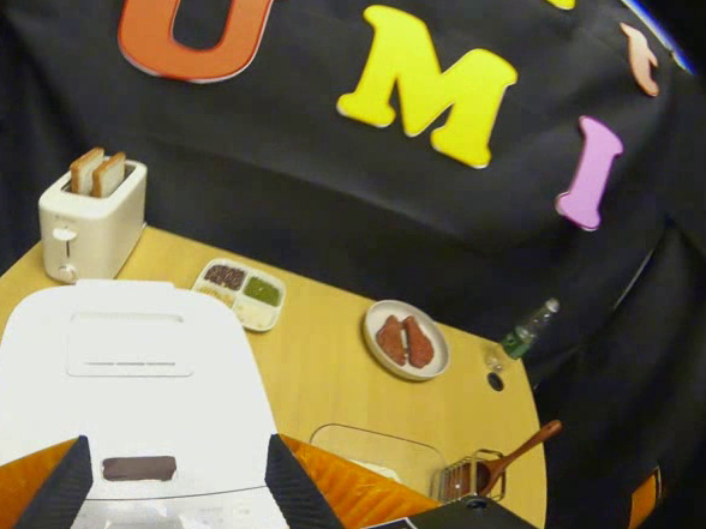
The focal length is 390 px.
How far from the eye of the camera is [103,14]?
0.444m

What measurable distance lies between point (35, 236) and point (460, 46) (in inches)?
42.09

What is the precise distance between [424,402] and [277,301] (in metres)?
0.314

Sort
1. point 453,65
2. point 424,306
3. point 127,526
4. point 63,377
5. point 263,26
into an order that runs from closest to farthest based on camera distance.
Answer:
1. point 127,526
2. point 63,377
3. point 263,26
4. point 453,65
5. point 424,306

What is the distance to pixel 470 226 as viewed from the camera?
837 millimetres

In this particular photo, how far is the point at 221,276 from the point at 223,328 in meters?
0.330

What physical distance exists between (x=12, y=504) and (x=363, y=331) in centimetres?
61.9

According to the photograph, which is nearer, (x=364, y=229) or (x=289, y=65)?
(x=289, y=65)

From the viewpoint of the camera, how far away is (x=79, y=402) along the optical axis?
188mm

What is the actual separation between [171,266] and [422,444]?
1.743 feet

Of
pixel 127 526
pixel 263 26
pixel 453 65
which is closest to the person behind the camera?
pixel 127 526

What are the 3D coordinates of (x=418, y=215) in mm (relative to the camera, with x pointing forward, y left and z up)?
(806, -145, 115)

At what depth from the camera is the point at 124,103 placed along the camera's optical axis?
1.838 ft

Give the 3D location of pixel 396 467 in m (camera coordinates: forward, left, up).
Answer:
(0.459, -0.088, -0.301)

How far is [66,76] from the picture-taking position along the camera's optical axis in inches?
19.09

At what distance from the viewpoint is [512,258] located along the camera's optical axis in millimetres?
886

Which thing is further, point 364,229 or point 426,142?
point 364,229

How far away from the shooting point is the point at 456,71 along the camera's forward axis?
63.7cm

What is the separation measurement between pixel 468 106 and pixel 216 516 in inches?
31.08

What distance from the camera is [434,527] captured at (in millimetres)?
77

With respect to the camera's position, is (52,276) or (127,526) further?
(52,276)

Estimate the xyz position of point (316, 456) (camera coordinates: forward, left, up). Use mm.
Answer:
(130, 8, -82)

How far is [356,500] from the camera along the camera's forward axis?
0.324ft
